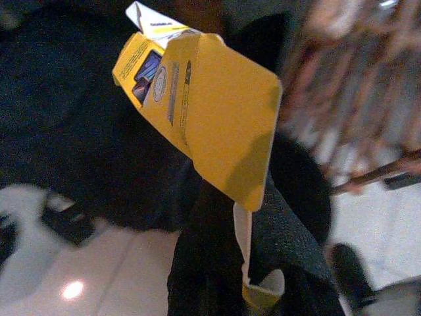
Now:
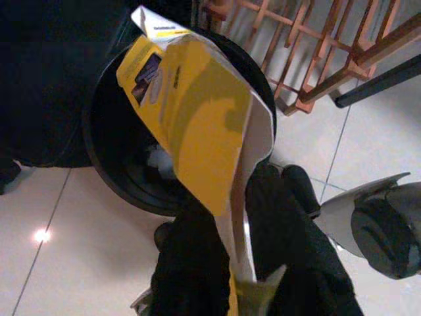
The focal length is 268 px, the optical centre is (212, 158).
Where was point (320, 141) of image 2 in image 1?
[372, 221]
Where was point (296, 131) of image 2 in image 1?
[348, 210]
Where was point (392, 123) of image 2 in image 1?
out of view
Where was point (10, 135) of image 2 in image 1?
[125, 198]
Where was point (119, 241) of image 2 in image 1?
hidden
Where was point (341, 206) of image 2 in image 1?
[404, 289]
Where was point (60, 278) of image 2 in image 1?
out of view
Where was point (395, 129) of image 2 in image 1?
out of view
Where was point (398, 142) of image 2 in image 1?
out of view
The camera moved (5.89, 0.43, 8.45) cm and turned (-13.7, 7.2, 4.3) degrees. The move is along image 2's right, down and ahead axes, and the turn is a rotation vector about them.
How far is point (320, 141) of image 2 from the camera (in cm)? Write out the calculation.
In image 1: (372, 221)
Lens distortion: small
Corrected for the turn = (372, 221) rotated by (13.7, -7.2, -4.3) degrees = (328, 144)
Parallax in x = 328 - 320 = 8 px, too small to triangulate
Depth by eye ≈ 61.4 cm
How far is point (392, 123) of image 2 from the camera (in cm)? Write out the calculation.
In image 1: out of view, so can't triangulate
Depth by eye ≈ 62.2 cm
